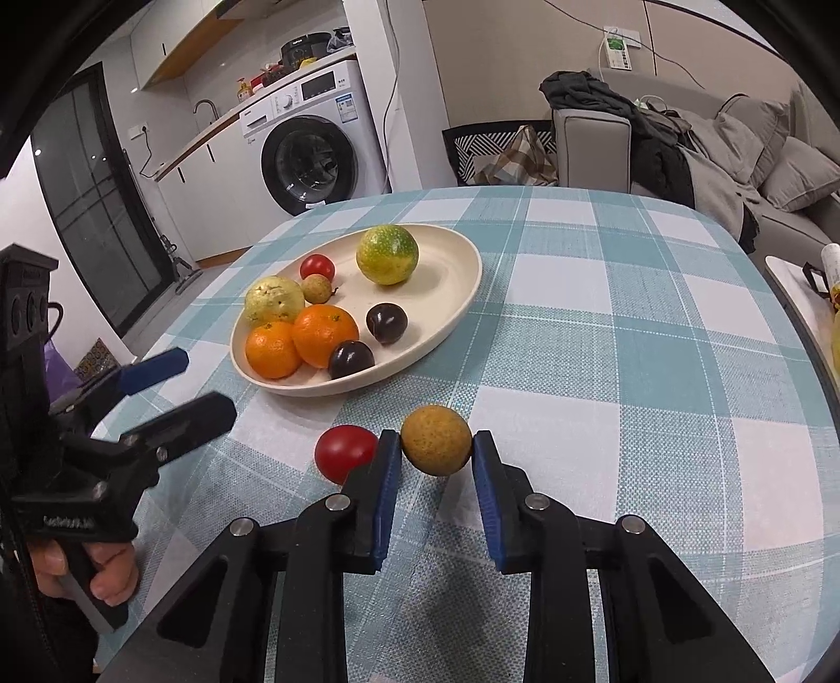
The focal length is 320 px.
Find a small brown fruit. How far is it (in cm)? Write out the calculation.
Position in the image: (436, 435)
Opposite edges: (410, 414), (462, 466)
Size in the image = sqrt((462 - 410)^2 + (466 - 414)^2) = 74 px
Physical size: about 2.7 cm
Depth = focal length * physical size / size in the image = 320 * 2.7 / 74 = 11.7 cm
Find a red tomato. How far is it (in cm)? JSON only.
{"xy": [345, 446], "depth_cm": 13.0}
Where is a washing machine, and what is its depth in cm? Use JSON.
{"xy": [313, 143], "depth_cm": 117.0}
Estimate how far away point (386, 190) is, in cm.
115.0
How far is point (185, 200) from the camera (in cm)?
147.7
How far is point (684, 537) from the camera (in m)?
0.09
